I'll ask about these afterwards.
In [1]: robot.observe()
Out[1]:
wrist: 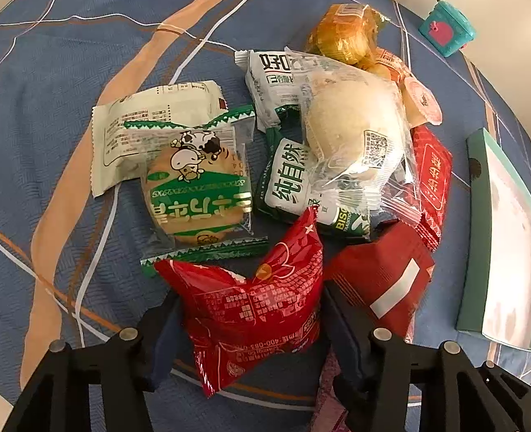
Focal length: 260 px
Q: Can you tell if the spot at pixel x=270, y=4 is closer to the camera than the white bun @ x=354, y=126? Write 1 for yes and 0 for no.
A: 0
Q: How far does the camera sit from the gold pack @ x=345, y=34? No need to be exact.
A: About 150 mm.
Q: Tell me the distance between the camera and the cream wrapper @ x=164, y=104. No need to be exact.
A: The camera is 125 mm from the cream wrapper @ x=164, y=104.
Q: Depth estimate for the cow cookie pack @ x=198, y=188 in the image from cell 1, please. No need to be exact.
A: It's about 109 mm away.
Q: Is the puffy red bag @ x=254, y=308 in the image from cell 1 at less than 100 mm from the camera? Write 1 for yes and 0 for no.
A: 1
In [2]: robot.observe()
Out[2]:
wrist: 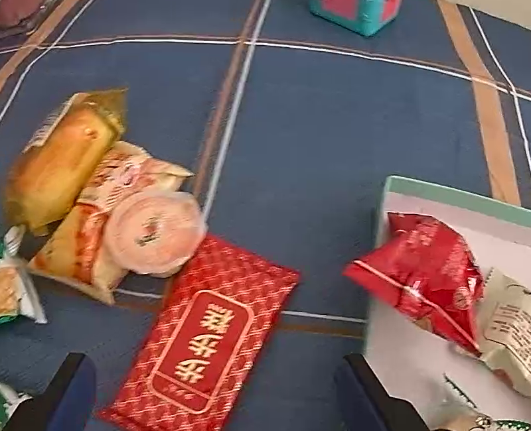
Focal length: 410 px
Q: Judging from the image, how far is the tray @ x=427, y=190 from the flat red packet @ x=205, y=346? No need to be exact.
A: Best guess: 149 mm.
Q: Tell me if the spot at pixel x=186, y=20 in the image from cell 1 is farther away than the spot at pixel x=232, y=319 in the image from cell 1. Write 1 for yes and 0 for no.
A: 1
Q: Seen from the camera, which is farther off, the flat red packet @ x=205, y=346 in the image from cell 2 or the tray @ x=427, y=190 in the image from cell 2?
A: The more distant is the tray.
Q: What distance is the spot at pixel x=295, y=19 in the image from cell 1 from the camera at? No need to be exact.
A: I'd estimate 197 mm.
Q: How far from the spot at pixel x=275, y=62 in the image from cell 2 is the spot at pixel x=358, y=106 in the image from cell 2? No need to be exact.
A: Around 77 mm, point to point.
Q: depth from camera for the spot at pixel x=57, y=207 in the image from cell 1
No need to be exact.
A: Its depth is about 110 mm.
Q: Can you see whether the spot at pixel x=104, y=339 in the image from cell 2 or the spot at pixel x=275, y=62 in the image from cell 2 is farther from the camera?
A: The more distant is the spot at pixel x=275, y=62 in the image from cell 2.
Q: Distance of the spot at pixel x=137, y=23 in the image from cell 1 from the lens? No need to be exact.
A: Roughly 152 mm from the viewpoint.
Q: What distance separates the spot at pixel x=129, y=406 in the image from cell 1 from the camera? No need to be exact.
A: It's roughly 42 mm from the lens.
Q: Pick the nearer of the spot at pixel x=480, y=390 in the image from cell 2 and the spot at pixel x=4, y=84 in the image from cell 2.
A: That would be the spot at pixel x=480, y=390 in the image from cell 2.
